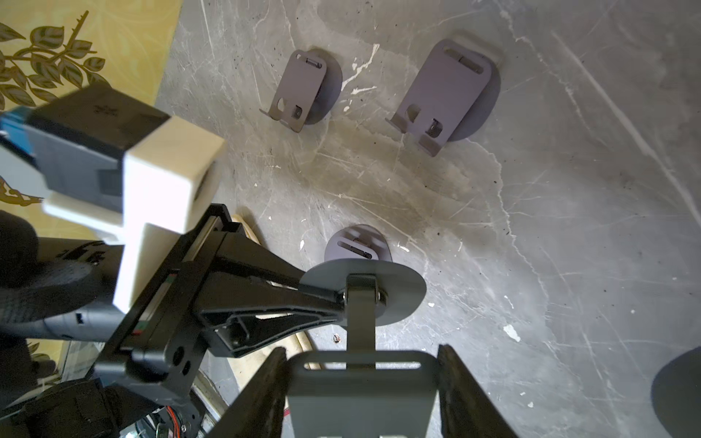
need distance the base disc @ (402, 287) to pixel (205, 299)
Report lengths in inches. 4.1
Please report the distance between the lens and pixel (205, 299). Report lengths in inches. 4.8
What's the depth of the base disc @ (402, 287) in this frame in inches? 5.7
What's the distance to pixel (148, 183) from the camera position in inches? 3.3
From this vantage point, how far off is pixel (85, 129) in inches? 3.2
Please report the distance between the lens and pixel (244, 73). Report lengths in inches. 14.0
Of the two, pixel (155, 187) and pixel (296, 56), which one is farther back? pixel (296, 56)
